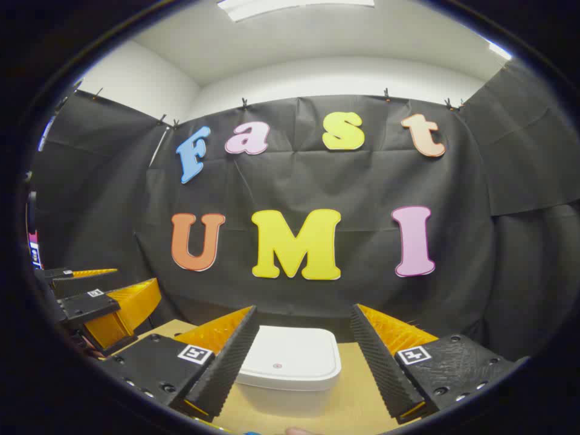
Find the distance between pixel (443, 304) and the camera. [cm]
Approximately 52.9 cm
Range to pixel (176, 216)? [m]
Approximately 0.859 m
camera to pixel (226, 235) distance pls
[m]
Approximately 0.795 m
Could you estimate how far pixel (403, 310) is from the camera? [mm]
Approximately 586 mm
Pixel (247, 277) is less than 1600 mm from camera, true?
Yep
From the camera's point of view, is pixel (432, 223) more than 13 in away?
Yep
